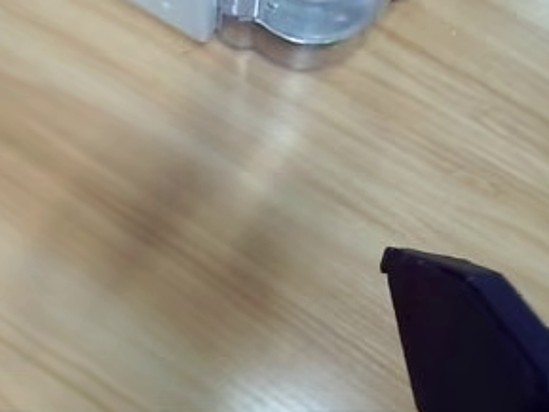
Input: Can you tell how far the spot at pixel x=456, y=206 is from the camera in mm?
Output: 293 mm
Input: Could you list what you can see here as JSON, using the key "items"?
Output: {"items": ["wood-grain surface", "clear see-through object with a rounded edge", "light grey object", "dark angular gripper finger"]}
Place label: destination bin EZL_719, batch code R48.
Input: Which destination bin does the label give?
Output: The label gives destination bin EZL_719.
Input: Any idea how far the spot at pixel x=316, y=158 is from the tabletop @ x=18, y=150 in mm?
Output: 151 mm
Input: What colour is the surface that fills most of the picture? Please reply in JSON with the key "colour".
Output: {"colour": "light brown"}
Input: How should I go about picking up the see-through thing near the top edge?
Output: Grip it gently and evenly by its sides, since it may be brittle or slippery.
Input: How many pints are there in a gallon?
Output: Eight pints
